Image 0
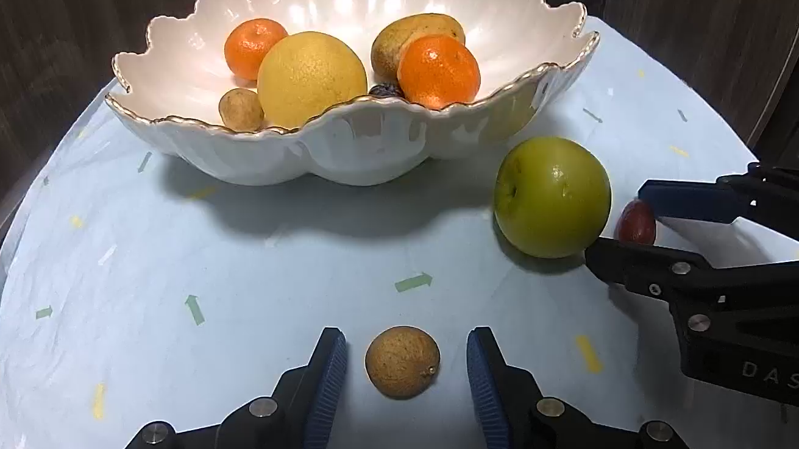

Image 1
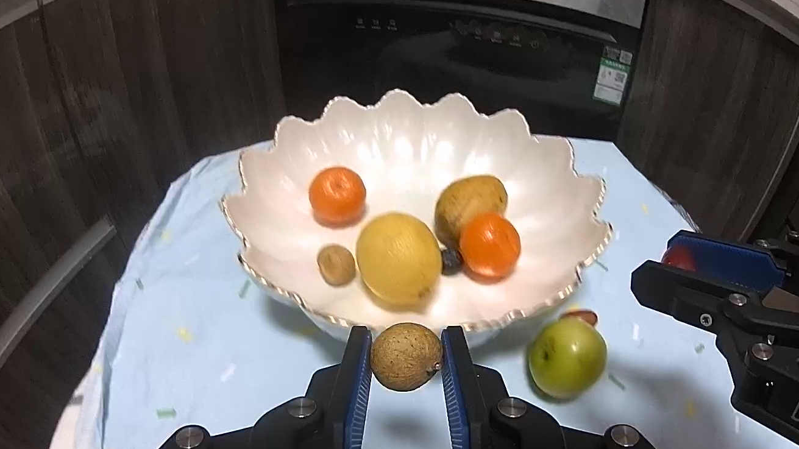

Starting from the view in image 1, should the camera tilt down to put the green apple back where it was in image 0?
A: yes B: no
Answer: A
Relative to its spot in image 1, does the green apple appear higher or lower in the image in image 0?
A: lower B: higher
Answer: B
